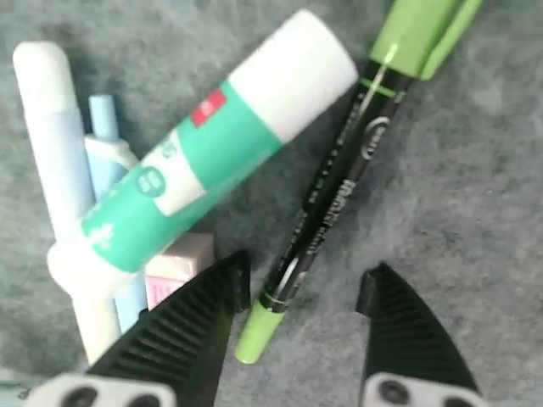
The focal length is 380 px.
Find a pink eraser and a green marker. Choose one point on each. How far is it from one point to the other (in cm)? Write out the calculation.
Pink eraser: pixel (189, 254), depth ≈ 11.1 cm
Green marker: pixel (421, 31), depth ≈ 8.4 cm
Gap in the image plane ≈ 7.7 cm
Depth gap = 11.1 − 8.4 = 2.7 cm
Total distance = √(gap in the image plane² + depth gap²) = √(7.7² + 2.7²) = 8.2 cm
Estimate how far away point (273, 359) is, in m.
0.138
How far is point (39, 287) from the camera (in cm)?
12.9
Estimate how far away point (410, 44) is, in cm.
8.5
